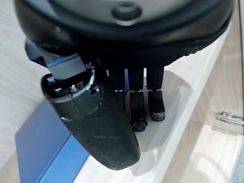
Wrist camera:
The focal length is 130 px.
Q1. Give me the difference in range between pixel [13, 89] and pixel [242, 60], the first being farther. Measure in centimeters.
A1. 10.0 cm

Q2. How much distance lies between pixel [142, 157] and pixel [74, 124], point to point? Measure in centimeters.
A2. 8.4 cm

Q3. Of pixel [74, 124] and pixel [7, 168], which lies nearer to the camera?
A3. pixel [74, 124]

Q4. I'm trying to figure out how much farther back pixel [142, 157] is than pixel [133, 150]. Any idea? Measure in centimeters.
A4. 3.8 cm

